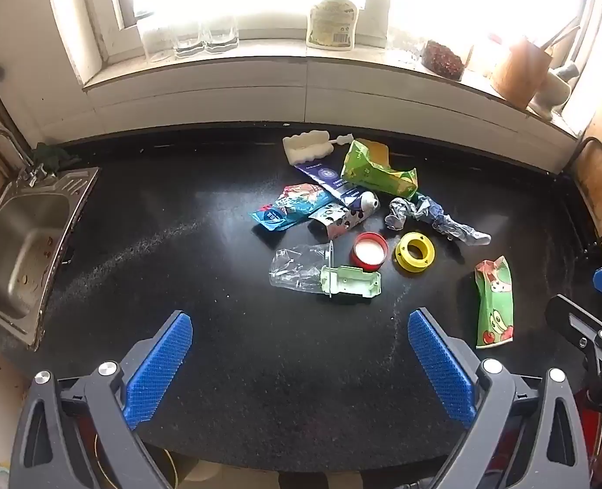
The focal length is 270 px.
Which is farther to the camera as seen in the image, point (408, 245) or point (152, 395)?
point (408, 245)

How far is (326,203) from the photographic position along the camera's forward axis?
39.7cm

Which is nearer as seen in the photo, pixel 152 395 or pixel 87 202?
pixel 152 395

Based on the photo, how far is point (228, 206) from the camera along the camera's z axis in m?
0.402

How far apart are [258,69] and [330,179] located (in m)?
0.213

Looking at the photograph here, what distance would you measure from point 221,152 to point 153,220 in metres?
0.177

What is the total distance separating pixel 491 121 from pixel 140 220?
666 millimetres

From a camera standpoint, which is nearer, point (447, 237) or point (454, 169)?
point (447, 237)

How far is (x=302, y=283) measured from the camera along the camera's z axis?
1.040 feet

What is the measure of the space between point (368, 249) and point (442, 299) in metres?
0.131

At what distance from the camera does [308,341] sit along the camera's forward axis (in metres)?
0.310

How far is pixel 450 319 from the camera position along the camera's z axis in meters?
0.325

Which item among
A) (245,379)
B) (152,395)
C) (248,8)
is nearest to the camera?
(152,395)

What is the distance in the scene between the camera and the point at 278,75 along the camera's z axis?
365 mm

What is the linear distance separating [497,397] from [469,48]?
486 mm

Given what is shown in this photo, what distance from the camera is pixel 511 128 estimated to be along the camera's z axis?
0.383 meters

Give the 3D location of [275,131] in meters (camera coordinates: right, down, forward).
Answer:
(-0.046, -0.203, 0.450)

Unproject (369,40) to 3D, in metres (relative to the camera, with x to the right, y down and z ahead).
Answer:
(0.123, -0.358, 0.362)

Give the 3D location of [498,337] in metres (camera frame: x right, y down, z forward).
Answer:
(0.264, 0.126, 0.271)

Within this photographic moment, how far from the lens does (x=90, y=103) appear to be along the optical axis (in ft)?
1.197

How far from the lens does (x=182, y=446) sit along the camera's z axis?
233mm

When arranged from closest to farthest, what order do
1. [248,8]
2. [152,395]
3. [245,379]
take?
[152,395] → [245,379] → [248,8]

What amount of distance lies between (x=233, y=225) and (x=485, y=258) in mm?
412
